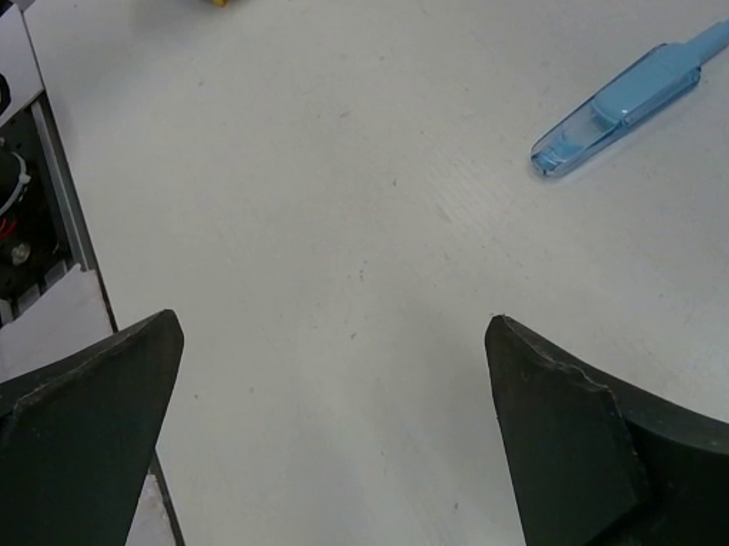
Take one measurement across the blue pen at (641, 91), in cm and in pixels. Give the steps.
Real size ~ 2.5 cm
Endpoints: (627, 69), (655, 112)
Size in the image = sqrt((655 - 627)**2 + (112 - 69)**2) = 51 px
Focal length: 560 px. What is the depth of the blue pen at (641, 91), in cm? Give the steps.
Depth = focal length * real size / size in the image = 560 * 2.5 / 51 = 27.5 cm
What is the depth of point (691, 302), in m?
0.228
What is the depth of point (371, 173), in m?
0.325
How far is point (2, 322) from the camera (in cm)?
42.9
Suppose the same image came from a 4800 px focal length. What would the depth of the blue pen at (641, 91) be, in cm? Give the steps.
Depth = focal length * real size / size in the image = 4800 * 2.5 / 51 = 235.3 cm
